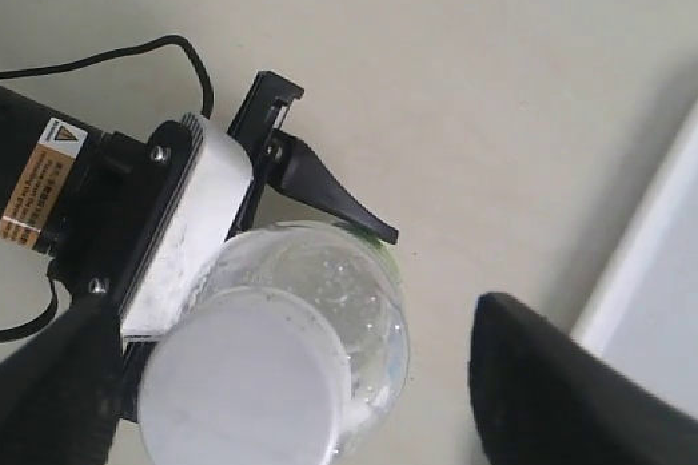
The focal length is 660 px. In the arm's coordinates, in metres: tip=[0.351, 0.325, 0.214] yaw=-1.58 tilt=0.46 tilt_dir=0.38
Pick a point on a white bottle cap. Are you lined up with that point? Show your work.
White bottle cap: pixel (244, 392)
Spot straight below the gripper: (304, 339)
Gap right in the picture ≈ -0.011 m
Gap up in the picture ≈ -0.010 m
Picture right, in the arm's axes = (cos(yaw), sin(yaw)) = (cos(-1.58), sin(-1.58)) = (-0.009, -1.000)
Picture up, in the arm's axes = (-sin(yaw), cos(yaw)) = (1.000, -0.009)
Move = gap right × picture right + gap up × picture up = -0.011 × (-0.009, -1.000) + (-0.010) × (1.000, -0.009) = (-0.010, 0.011) m
New position = tip + move = (0.351, 0.325) + (-0.010, 0.011) = (0.341, 0.336) m
Length of the move = √((-0.010)² + 0.011²) = 0.015 m
Lined up (within 0.02 m)? 0.015 < 0.02, so yes
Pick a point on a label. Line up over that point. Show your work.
Label: pixel (40, 185)
Spot straight below the gripper: (304, 339)
Gap right in the picture ≈ -0.121 m
Gap up in the picture ≈ 0.031 m
Picture right, in the arm's axes = (cos(yaw), sin(yaw)) = (cos(-1.58), sin(-1.58)) = (-0.009, -1.000)
Picture up, in the arm's axes = (-sin(yaw), cos(yaw)) = (1.000, -0.009)
Move = gap right × picture right + gap up × picture up = -0.121 × (-0.009, -1.000) + 0.031 × (1.000, -0.009) = (0.032, 0.121) m
New position = tip + move = (0.351, 0.325) + (0.032, 0.121) = (0.383, 0.446) m
Length of the move = √(0.032² + 0.121²) = 0.125 m
Already lined up (within 0.02 m)? 0.125 ≥ 0.02, so no
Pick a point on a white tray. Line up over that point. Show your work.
White tray: pixel (650, 318)
Spot straight below the gripper: (304, 339)
Gap right in the picture ≈ 0.138 m
Gap up in the picture ≈ -0.028 m, after correcting for the viewing angle (in raw pixels, the point is above the landing spot)
Picture right, in the arm's axes = (cos(yaw), sin(yaw)) = (cos(-1.58), sin(-1.58)) = (-0.009, -1.000)
Picture up, in the arm's axes = (-sin(yaw), cos(yaw)) = (1.000, -0.009)
Move = gap right × picture right + gap up × picture up = 0.138 × (-0.009, -1.000) + (-0.028) × (1.000, -0.009) = (-0.029, -0.138) m
New position = tip + move = (0.351, 0.325) + (-0.029, -0.138) = (0.322, 0.187) m
Length of the move = √((-0.029)² + (-0.138)²) = 0.141 m
Already lined up (within 0.02 m)? 0.141 ≥ 0.02, so no
